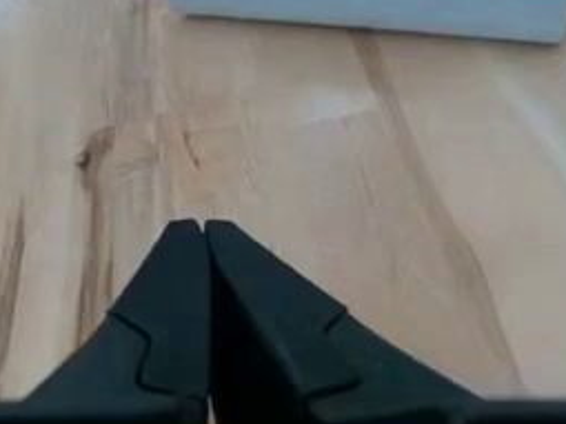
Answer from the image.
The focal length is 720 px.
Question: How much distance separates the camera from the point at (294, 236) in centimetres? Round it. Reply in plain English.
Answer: I'd estimate 26 centimeters.

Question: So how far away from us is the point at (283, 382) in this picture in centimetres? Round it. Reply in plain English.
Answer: 7 centimeters from the camera.

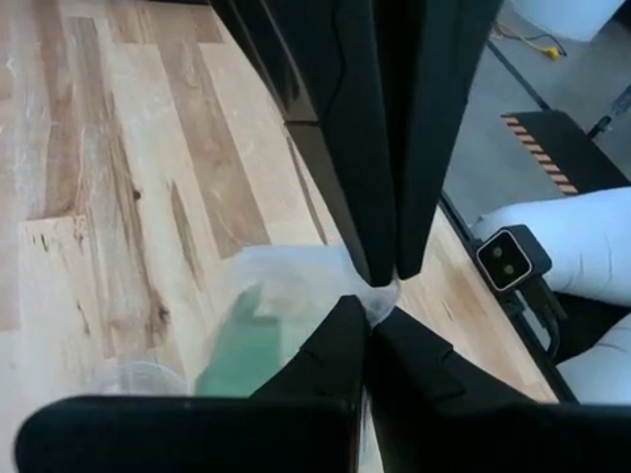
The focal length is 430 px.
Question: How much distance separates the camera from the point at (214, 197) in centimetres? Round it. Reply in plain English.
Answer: I'd estimate 36 centimeters.

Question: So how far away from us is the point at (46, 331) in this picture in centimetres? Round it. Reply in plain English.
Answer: 26 centimeters from the camera.

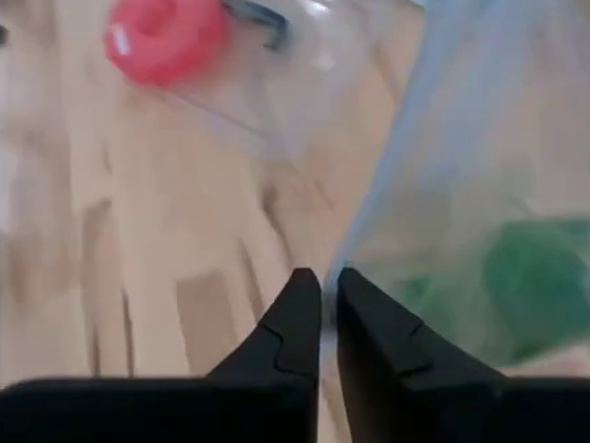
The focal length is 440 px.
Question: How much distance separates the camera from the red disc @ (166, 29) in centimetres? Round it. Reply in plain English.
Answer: I'd estimate 41 centimeters.

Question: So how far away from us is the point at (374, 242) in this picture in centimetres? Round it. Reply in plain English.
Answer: 34 centimeters from the camera.

